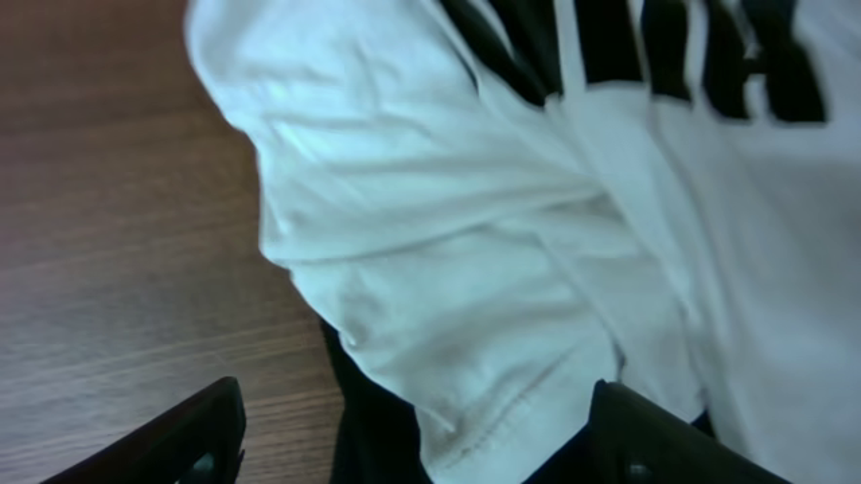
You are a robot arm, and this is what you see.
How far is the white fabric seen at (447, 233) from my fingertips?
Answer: The gap is 7.4 cm.
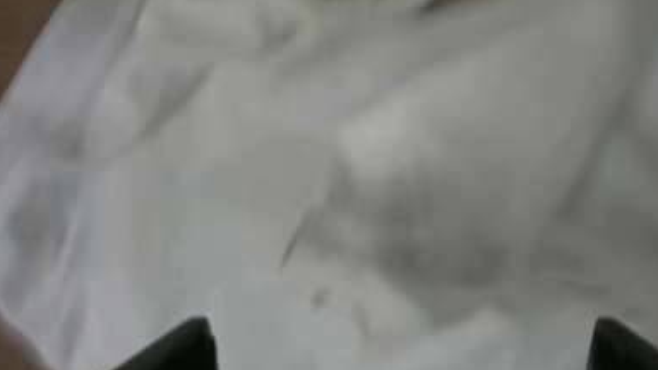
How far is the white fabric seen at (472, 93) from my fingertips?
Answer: The gap is 9.6 cm.
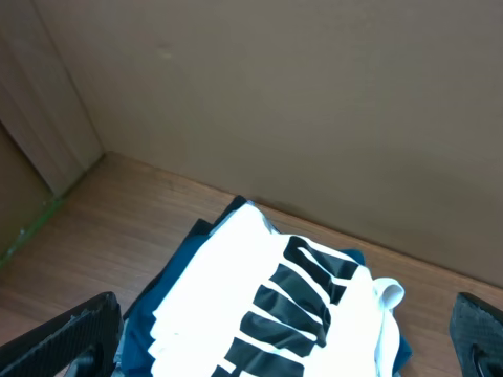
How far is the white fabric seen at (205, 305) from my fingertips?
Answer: The gap is 26.5 cm.
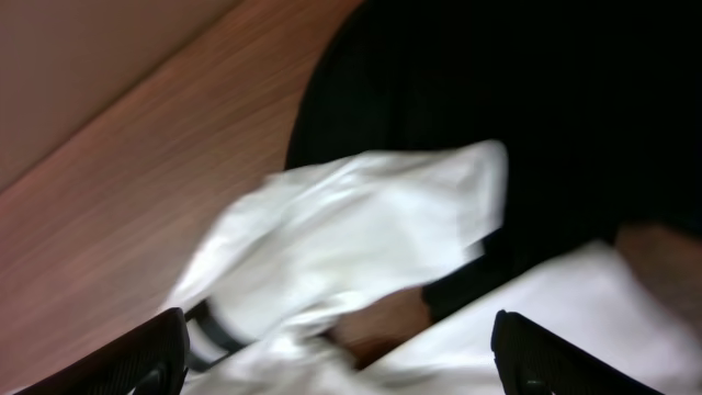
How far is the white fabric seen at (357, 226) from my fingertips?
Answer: The gap is 20.5 cm.
